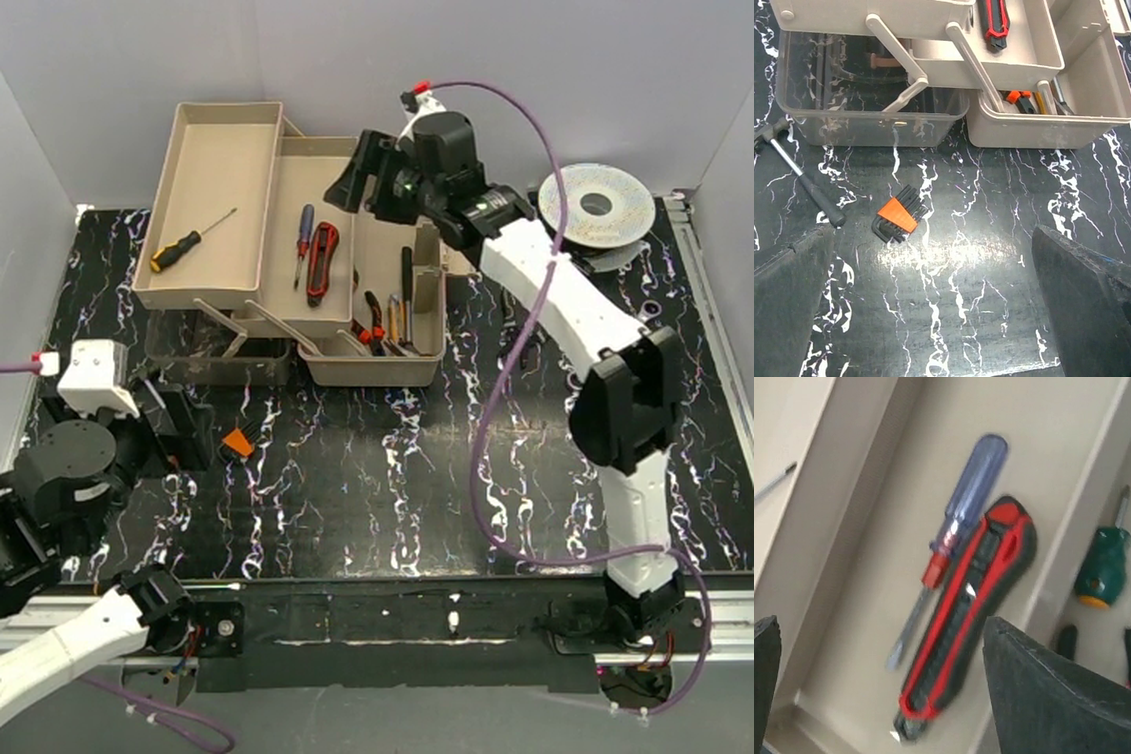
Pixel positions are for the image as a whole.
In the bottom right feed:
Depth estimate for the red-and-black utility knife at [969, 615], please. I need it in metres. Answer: 0.272
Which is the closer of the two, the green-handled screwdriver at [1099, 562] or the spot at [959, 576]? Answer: spot at [959, 576]
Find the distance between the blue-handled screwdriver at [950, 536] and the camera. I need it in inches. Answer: 11.4
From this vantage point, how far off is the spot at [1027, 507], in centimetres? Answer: 27.8
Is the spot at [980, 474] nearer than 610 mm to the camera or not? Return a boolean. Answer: True
